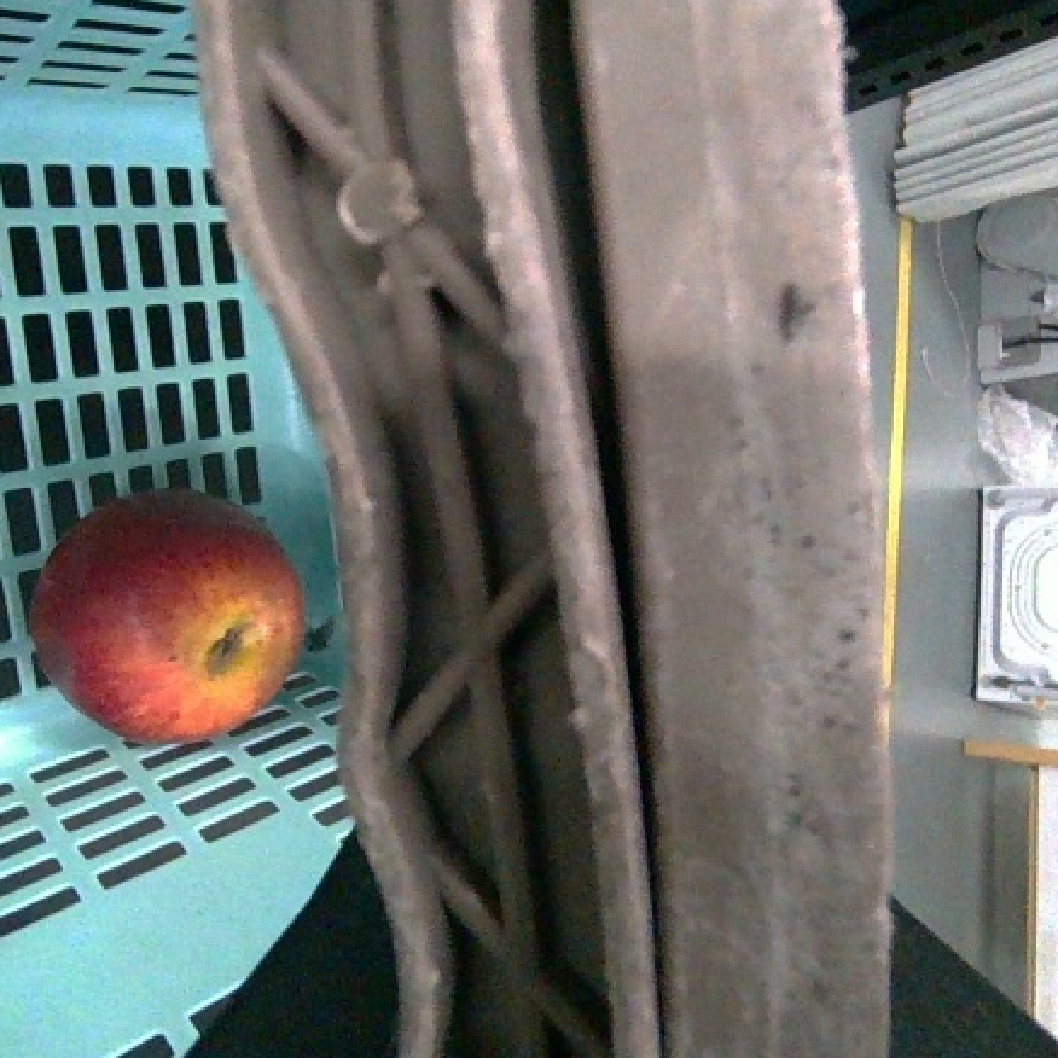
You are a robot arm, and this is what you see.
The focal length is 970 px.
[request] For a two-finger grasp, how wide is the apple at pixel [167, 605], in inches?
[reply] 2.7 in.
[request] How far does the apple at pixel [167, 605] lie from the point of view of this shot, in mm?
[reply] 248 mm.
